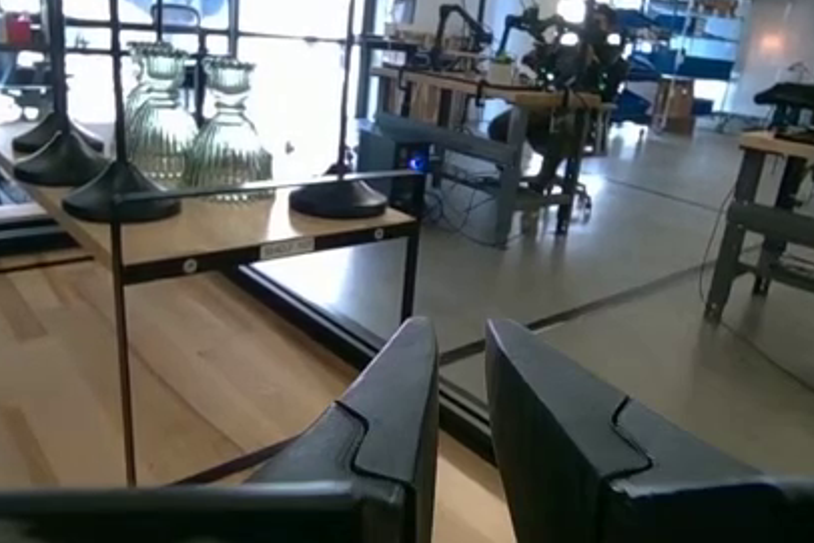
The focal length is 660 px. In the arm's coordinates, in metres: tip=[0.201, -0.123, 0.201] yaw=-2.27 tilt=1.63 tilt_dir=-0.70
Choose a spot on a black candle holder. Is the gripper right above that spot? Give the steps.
Black candle holder: at (65, 163)
Going straight down, the gripper lands: below the image
Error right in the image ≈ -0.245 m
Error up in the image ≈ 0.341 m
Image right, in the arm's axes = (cos(yaw), sin(yaw)) = (cos(-2.27), sin(-2.27)) = (-0.644, -0.765)
Image up, in the arm's axes = (-sin(yaw), cos(yaw)) = (0.765, -0.644)
Move = error right · image right + error up · image up = -0.245 · (-0.644, -0.765) + 0.341 · (0.765, -0.644) = (0.419, -0.032) m
Goal = tip + move = (0.201, -0.123) + (0.419, -0.032) = (0.620, -0.155) m
Distance to move = √(0.419² + (-0.032)²) = 0.420 m
Lined up (within 0.02 m)? 0.420 ≥ 0.02, so no
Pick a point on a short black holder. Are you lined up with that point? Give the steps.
Short black holder: at (91, 205)
Going straight down, the gripper lands: below the image
Error right in the image ≈ -0.193 m
Error up in the image ≈ 0.267 m
Image right, in the arm's axes = (cos(yaw), sin(yaw)) = (cos(-2.27), sin(-2.27)) = (-0.644, -0.765)
Image up, in the arm's axes = (-sin(yaw), cos(yaw)) = (0.765, -0.644)
Move = error right · image right + error up · image up = -0.193 · (-0.644, -0.765) + 0.267 · (0.765, -0.644) = (0.329, -0.024) m
Goal = tip + move = (0.201, -0.123) + (0.329, -0.024) = (0.530, -0.147) m
Distance to move = √(0.329² + (-0.024)²) = 0.330 m
Lined up (within 0.02 m)? 0.330 ≥ 0.02, so no
